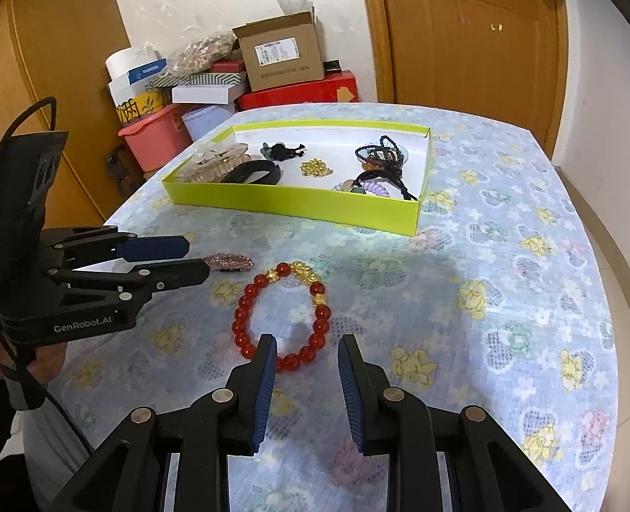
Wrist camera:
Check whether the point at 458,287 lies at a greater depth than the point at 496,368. Yes.
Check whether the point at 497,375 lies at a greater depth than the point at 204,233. No.
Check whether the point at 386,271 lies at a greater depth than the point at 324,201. No.
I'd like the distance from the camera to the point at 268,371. Depth: 0.096 metres.
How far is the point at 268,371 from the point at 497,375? That's roughly 0.126 metres.
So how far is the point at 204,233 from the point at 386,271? They're about 0.168 metres apart.
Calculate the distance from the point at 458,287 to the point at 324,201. Looks like 0.116 metres.
